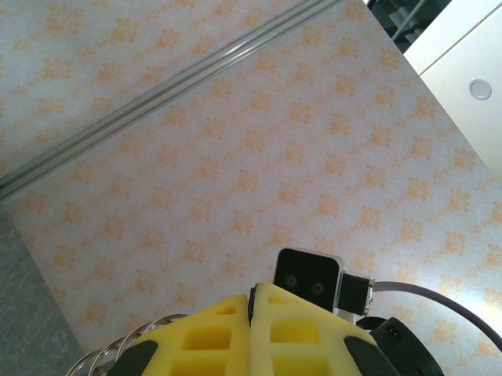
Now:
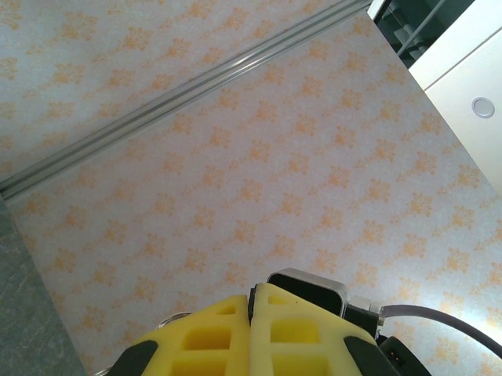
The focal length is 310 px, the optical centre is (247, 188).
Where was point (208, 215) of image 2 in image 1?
[205, 207]
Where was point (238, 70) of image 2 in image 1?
[229, 60]
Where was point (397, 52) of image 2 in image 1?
[392, 35]
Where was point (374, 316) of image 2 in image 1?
moved
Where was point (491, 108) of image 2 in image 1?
[488, 90]
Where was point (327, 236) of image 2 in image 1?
[324, 224]
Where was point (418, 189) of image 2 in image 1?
[414, 174]
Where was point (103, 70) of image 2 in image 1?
[93, 64]
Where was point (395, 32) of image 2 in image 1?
[390, 15]
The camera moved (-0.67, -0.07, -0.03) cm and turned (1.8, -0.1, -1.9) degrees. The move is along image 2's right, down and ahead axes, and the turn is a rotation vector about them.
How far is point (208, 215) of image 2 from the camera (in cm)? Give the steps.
In image 1: (205, 207)
Lens distortion: small
Corrected for the turn = (205, 207) rotated by (-1.8, 0.1, 1.9) degrees = (205, 215)
Shift in x = 205 − 208 = -3 px, too small to triangulate
Depth ≈ 68.6 cm
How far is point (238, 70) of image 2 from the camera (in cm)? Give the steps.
In image 1: (229, 60)
Lens distortion: small
Corrected for the turn = (229, 60) rotated by (-1.8, 0.1, 1.9) degrees = (234, 71)
Shift in x = 234 − 238 = -4 px, too small to triangulate
Depth ≈ 70.8 cm
